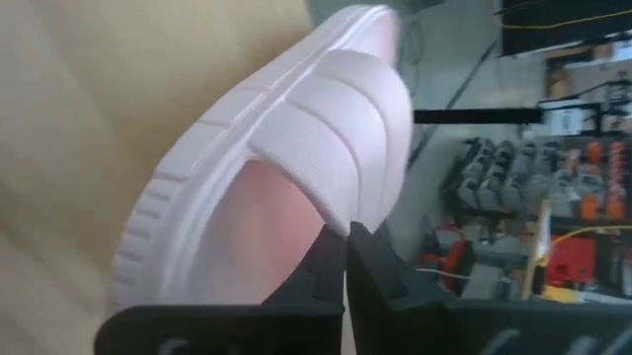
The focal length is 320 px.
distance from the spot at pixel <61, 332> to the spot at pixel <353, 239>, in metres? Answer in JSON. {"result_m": 0.16}
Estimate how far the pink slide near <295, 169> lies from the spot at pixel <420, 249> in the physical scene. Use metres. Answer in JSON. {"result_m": 2.74}
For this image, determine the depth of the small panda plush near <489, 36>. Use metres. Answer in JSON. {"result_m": null}
